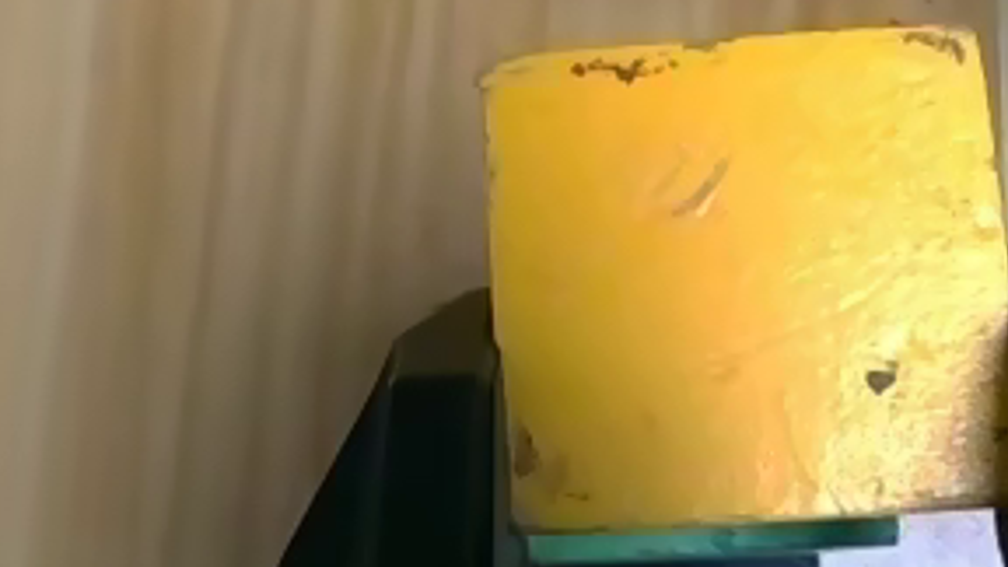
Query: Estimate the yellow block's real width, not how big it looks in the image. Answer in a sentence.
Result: That'd be about 0.041 meters.
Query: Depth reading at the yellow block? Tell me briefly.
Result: About 0.110 meters.
